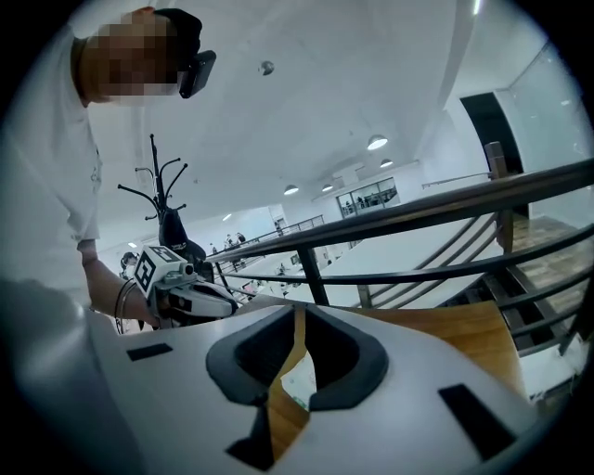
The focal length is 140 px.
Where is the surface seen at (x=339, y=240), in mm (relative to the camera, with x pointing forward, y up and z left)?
(485, -22, -141)

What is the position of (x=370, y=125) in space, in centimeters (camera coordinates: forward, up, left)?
(344.7, 343.4, -224.4)

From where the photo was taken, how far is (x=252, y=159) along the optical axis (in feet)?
13.08

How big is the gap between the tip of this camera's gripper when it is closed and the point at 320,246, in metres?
0.45

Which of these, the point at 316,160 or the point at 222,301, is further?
the point at 316,160

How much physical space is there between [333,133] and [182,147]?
13.535 feet

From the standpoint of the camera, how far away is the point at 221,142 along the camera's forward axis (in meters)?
2.79

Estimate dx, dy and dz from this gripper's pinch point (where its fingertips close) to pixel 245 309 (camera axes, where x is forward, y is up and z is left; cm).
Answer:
(52.6, -32.6, 26.6)

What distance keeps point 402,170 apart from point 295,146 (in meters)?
5.03

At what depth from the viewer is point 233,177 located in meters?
4.01

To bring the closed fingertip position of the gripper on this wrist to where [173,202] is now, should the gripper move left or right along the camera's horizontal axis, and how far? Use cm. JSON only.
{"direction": "left", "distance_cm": 328.8}

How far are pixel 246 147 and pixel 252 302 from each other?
4054mm

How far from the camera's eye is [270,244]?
0.72 m

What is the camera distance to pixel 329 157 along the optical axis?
5.13 meters

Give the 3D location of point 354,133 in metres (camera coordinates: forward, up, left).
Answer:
(3.780, 3.304, -1.774)

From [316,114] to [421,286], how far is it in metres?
4.11

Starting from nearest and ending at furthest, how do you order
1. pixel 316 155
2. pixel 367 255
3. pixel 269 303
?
pixel 269 303, pixel 367 255, pixel 316 155

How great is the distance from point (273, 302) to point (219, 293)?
469 millimetres

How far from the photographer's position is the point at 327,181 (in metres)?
6.72

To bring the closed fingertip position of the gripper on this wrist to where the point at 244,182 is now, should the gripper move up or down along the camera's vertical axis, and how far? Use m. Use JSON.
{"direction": "up", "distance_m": 1.817}

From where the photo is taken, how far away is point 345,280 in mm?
519

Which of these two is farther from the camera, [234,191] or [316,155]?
[316,155]

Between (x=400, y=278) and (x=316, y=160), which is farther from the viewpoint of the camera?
(x=316, y=160)

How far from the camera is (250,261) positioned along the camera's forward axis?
4910 millimetres

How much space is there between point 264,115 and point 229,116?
0.77 metres

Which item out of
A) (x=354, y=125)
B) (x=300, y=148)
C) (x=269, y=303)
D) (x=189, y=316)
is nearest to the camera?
(x=189, y=316)

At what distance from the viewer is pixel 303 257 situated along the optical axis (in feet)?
1.97
